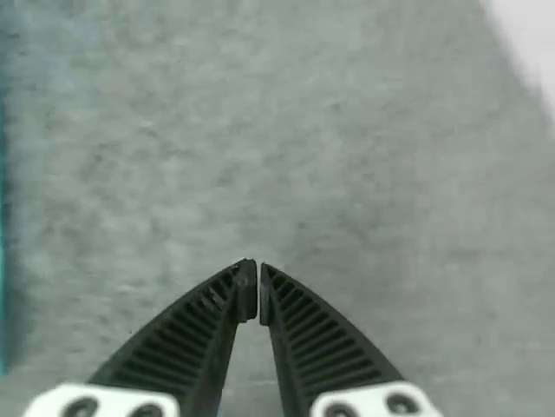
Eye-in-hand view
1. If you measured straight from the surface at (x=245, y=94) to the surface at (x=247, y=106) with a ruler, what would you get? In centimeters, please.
0.7 cm
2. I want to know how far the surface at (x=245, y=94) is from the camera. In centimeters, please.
22.3 cm
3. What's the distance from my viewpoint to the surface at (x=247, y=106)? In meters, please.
0.224 m
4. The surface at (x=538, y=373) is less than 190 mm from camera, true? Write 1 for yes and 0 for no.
0
